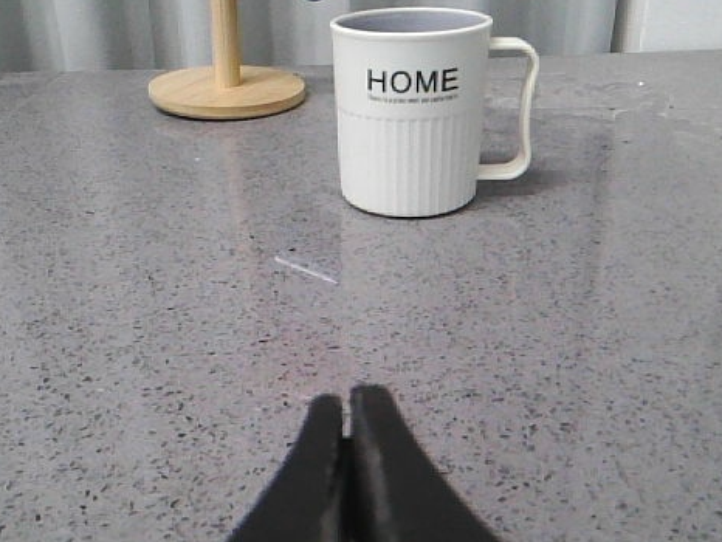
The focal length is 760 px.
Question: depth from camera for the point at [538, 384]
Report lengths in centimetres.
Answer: 27.2 centimetres

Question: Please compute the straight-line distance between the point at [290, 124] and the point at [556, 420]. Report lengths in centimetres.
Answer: 35.9 centimetres

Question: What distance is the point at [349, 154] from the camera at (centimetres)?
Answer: 40.2 centimetres

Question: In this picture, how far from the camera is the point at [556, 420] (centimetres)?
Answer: 25.5 centimetres

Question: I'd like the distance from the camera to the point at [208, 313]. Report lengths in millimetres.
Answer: 317 millimetres

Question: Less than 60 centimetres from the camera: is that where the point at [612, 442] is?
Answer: yes

